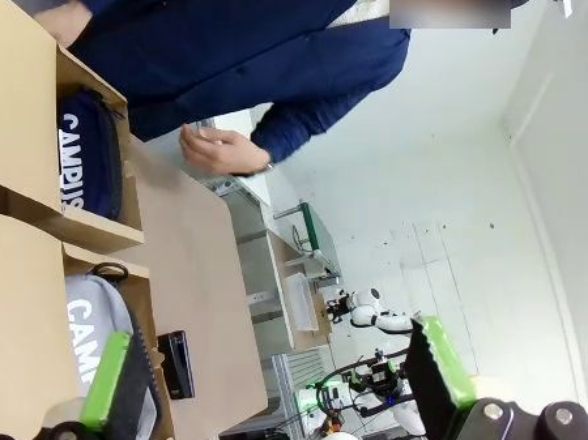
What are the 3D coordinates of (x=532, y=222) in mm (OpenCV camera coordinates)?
(1959, 25, 3558)

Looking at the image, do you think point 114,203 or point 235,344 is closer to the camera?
point 114,203

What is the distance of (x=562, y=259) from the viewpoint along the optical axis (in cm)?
325.0

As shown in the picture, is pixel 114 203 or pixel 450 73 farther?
pixel 450 73

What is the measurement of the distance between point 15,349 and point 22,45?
0.337 m

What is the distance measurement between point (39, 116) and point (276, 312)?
1809 mm

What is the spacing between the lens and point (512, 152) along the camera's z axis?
3.763m

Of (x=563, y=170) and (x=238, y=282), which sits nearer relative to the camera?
(x=238, y=282)

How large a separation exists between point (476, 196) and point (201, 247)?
10.333 feet

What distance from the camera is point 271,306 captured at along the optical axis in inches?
85.33

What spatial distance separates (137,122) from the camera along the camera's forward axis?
3.034 ft

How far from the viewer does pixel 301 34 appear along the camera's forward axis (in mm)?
793

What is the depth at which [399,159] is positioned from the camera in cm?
390.9

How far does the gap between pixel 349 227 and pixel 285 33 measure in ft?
10.176

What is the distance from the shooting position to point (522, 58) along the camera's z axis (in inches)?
119.50

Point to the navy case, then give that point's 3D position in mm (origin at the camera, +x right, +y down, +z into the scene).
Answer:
[85, 156], at (-276, -85, 585)

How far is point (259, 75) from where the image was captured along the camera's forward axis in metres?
0.844

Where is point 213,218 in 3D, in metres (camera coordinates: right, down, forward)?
(-0.208, -0.003, 1.218)
